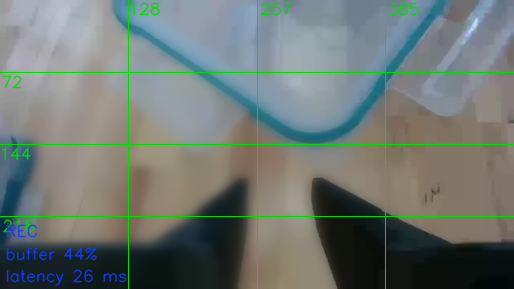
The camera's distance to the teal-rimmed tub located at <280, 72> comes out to 26 centimetres.
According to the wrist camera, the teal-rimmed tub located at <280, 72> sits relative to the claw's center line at 4 centimetres up.
